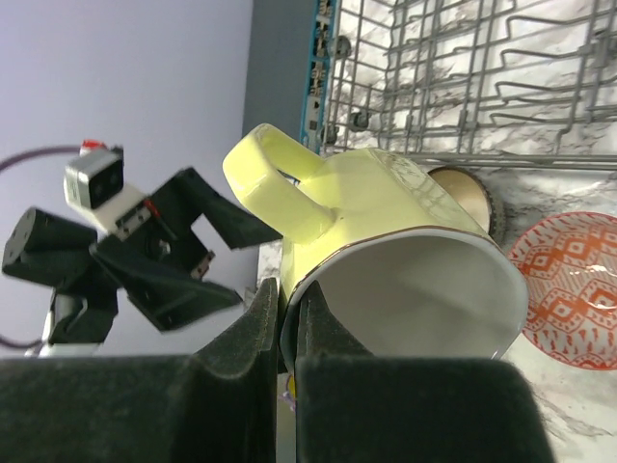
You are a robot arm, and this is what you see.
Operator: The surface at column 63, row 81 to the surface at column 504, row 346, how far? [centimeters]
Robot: 86.7 centimeters
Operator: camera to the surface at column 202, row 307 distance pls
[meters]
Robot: 0.318 meters
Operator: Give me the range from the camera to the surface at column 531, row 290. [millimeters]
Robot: 337 millimeters
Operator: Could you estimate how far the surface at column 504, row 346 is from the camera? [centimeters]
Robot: 14.5 centimeters
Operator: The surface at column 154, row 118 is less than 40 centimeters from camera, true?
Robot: no
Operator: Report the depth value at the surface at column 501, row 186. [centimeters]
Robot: 39.5 centimeters
